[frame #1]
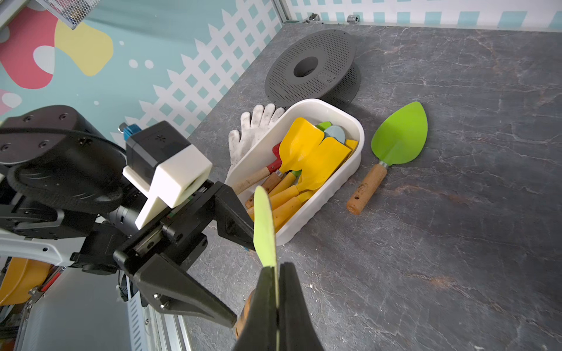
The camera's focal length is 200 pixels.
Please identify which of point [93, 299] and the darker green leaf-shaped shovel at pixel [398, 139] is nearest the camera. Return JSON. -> {"answer": "darker green leaf-shaped shovel at pixel [398, 139]"}
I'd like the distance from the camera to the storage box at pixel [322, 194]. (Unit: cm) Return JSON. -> {"answer_cm": 29.0}
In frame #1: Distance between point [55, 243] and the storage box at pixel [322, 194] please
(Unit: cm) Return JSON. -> {"answer_cm": 43.7}
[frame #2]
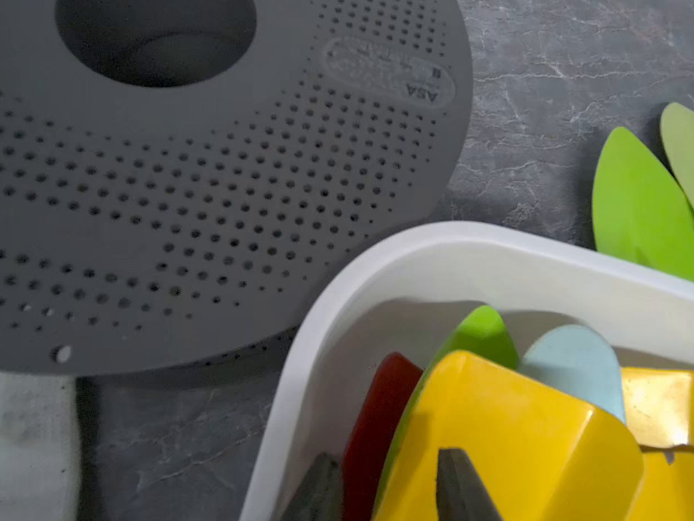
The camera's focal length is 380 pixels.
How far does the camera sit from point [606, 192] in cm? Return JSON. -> {"answer_cm": 18.0}
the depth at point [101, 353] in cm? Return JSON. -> {"answer_cm": 8.5}
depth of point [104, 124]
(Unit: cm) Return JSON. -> {"answer_cm": 10.3}
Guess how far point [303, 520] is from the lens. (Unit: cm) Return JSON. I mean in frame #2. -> {"answer_cm": 7.1}
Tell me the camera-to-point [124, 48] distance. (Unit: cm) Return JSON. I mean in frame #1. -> {"answer_cm": 51.6}
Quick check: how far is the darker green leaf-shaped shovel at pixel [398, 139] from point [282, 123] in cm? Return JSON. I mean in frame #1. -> {"answer_cm": 20.2}
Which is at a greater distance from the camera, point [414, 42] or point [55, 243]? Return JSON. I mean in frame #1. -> {"answer": "point [414, 42]"}
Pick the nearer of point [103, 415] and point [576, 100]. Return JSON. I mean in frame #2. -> {"answer": "point [103, 415]"}
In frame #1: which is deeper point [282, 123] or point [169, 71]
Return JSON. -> {"answer": "point [169, 71]"}
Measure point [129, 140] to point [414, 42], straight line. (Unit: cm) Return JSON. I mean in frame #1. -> {"answer_cm": 51.1}
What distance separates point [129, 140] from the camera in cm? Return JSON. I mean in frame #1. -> {"answer_cm": 12.9}
